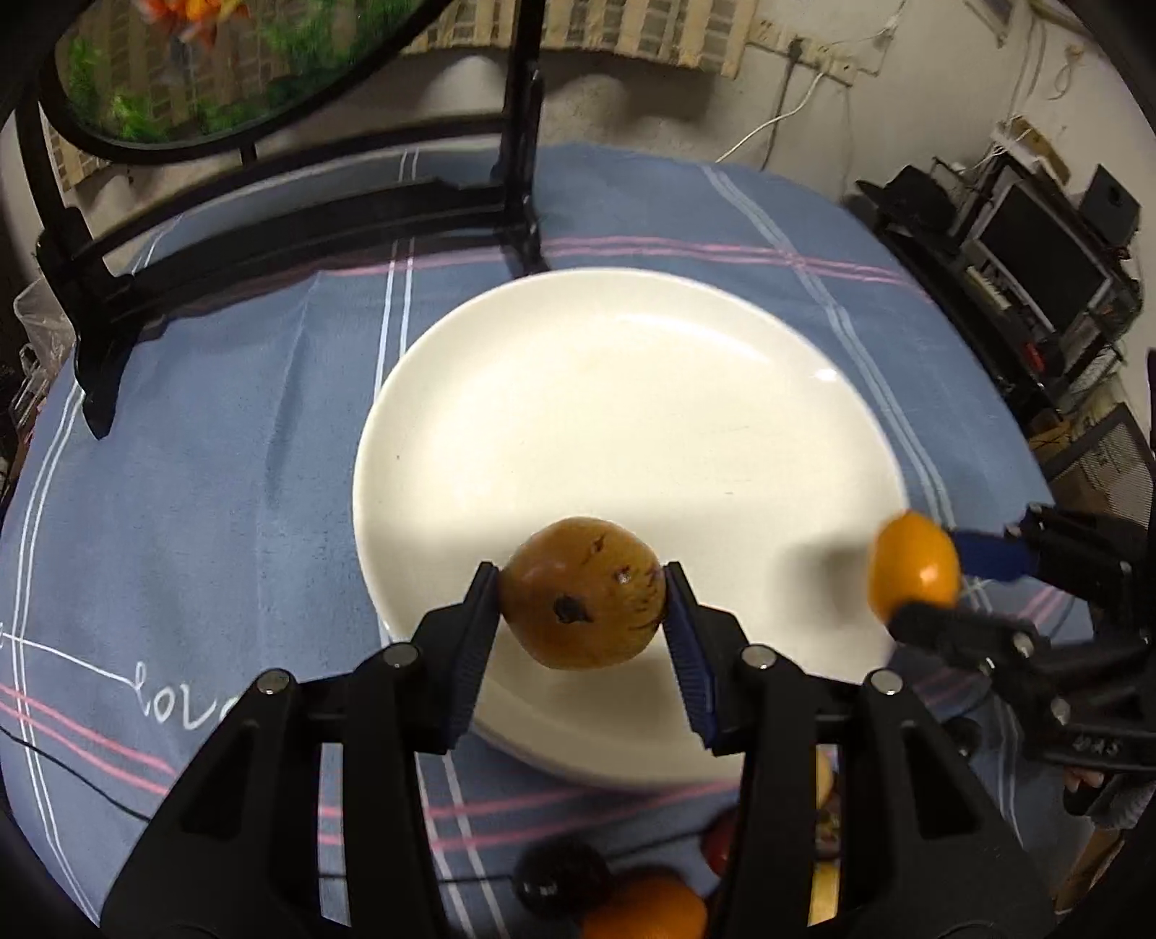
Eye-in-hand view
What width must the gripper clear to close on the yellow-brown fruit seen at column 584, row 588?
Answer:
4.3 cm
